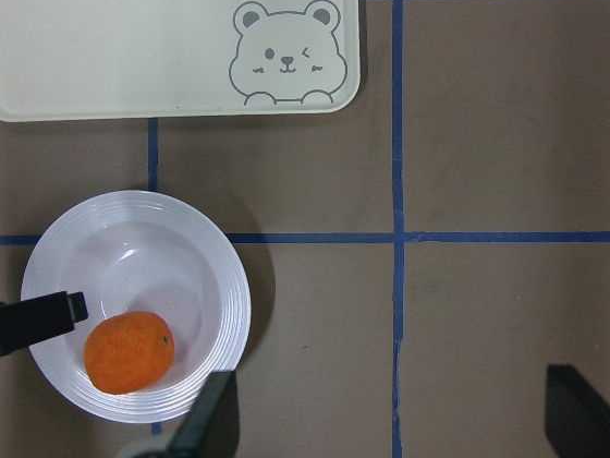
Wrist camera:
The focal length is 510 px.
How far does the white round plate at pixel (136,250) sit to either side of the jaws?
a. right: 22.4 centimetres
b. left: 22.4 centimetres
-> b. left: 22.4 centimetres
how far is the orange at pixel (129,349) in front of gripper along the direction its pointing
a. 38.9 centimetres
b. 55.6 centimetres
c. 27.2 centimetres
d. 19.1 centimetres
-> c. 27.2 centimetres
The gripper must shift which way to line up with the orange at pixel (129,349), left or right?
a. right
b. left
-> b. left
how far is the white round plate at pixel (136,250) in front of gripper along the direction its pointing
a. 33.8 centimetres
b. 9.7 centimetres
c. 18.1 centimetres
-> a. 33.8 centimetres
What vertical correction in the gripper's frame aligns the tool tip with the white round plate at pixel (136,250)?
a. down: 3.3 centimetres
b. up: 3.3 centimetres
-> a. down: 3.3 centimetres
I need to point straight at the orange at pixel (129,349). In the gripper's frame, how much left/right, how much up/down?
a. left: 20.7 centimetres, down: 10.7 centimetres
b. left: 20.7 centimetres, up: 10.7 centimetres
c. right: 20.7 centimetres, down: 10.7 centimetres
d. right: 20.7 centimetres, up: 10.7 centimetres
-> a. left: 20.7 centimetres, down: 10.7 centimetres
